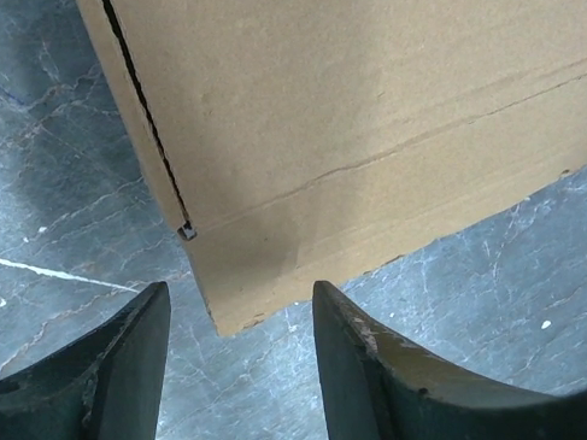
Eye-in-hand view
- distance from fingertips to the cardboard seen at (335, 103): 6.5 centimetres
